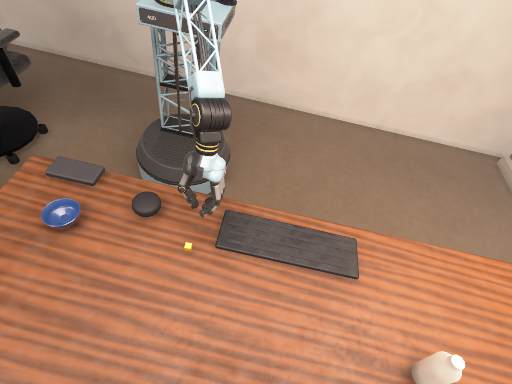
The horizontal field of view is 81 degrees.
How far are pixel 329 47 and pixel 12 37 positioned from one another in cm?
207.6

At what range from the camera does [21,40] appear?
9.073 feet

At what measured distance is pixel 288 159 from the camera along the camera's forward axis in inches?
95.05

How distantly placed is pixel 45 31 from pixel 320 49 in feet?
7.96

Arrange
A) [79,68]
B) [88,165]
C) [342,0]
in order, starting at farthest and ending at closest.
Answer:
[79,68], [342,0], [88,165]

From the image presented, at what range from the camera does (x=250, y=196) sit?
211.7 cm

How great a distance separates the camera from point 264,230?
1056 mm

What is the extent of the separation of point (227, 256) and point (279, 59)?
6.691 ft

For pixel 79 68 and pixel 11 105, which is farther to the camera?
pixel 79 68

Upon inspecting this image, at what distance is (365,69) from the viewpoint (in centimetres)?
246.3

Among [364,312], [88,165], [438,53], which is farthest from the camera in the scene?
[438,53]

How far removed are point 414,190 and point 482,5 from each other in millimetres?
1333

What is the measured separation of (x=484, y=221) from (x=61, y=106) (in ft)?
11.35

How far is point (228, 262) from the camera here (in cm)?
98.5

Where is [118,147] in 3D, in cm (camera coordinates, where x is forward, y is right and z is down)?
(221.0, -101.8, -33.0)

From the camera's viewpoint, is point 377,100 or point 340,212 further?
point 377,100

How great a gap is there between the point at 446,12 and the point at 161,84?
6.578ft

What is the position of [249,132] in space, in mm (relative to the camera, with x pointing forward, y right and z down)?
(2547, -55, -508)

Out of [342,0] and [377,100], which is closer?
[342,0]

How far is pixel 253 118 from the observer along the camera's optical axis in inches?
105.29

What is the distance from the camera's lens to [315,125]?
9.032 ft

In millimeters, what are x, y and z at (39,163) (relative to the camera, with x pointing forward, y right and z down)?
(1113, -808, -106)

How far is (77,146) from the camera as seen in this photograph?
215.5 cm
